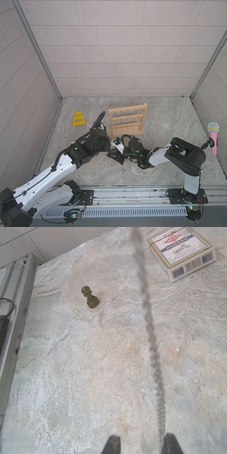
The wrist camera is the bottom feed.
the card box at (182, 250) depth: 11 inches
